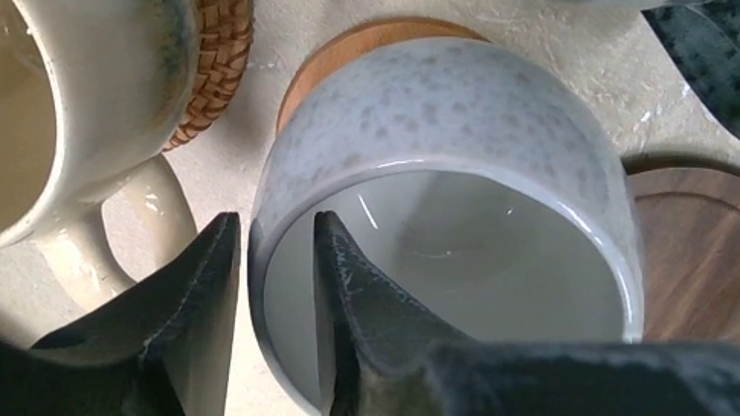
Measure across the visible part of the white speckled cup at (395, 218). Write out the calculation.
True span ≈ 8.0 cm
Opposite edges: (249, 250), (621, 169)
Span in pixels = √((621 - 249)² + (250 - 169)²) = 381 px
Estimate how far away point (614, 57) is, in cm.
18.5
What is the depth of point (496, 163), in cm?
10.8
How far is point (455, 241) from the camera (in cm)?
19.2
